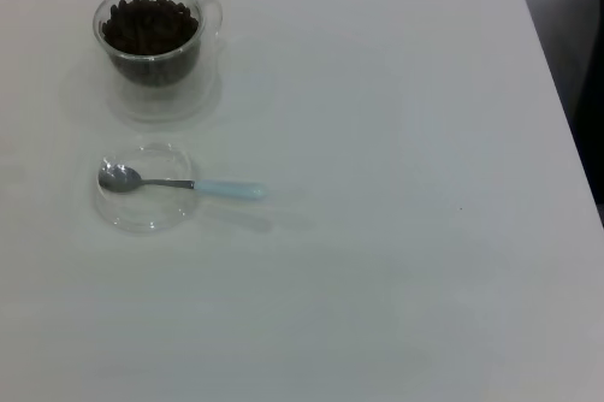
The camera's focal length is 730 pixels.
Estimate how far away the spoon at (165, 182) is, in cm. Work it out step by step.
True span ≈ 13.1 cm
Edges: (99, 176), (265, 193)
Span in pixels = √((265 − 99)² + (193 − 176)²) = 167 px
Depth = focal length × true span / span in pixels = 730 × 13.1 / 167 = 57.3 cm
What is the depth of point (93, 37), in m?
0.67
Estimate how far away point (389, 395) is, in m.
0.49
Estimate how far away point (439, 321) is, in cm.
51.5
